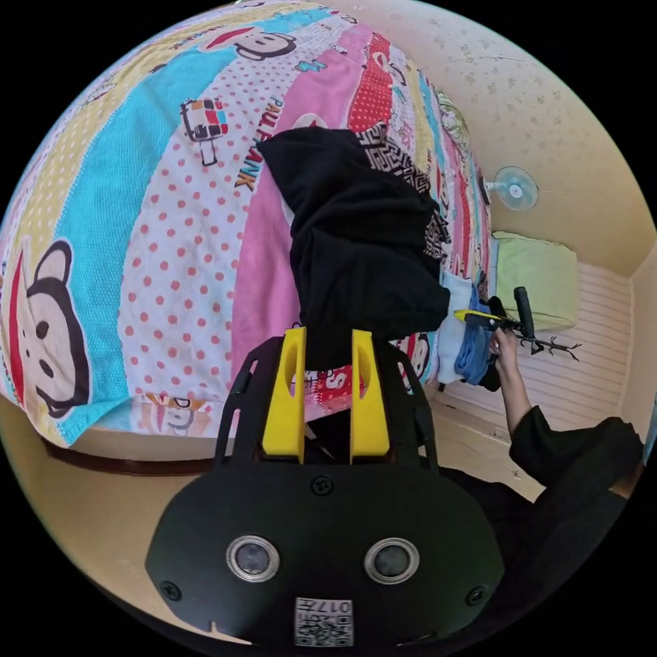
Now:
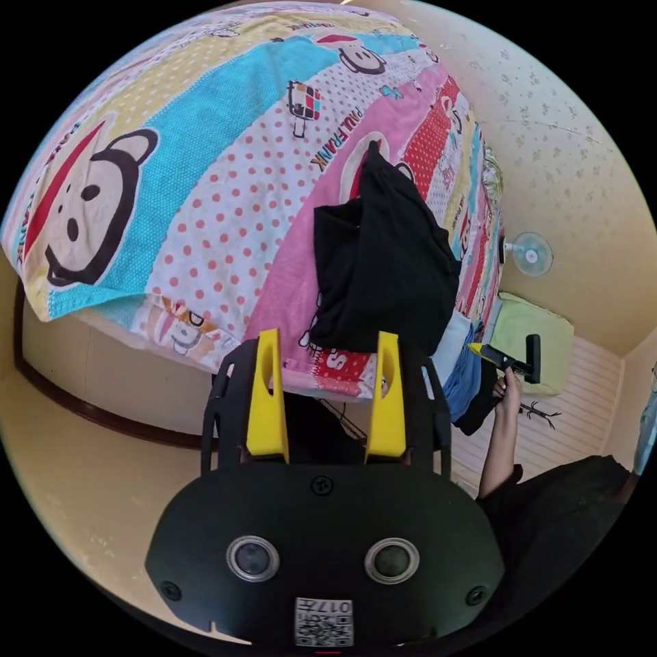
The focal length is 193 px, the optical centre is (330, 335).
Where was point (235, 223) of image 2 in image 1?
[177, 298]
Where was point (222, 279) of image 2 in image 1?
[188, 361]
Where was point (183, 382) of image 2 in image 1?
hidden
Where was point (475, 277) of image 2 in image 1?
[465, 229]
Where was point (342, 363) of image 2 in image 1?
[342, 380]
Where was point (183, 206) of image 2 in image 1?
[121, 307]
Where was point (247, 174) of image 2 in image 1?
[168, 239]
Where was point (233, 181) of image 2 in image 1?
[156, 254]
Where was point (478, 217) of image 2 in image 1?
[450, 166]
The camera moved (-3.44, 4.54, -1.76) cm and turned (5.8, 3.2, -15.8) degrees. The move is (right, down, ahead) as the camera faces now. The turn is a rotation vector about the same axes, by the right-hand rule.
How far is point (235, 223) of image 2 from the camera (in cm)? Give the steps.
Same point in image 1: (177, 298)
Lens distortion: too large to triangulate
Depth ≈ 13.5 cm
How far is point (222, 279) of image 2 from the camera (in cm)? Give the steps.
Same point in image 1: (188, 361)
Lens distortion: too large to triangulate
Depth ≈ 14.1 cm
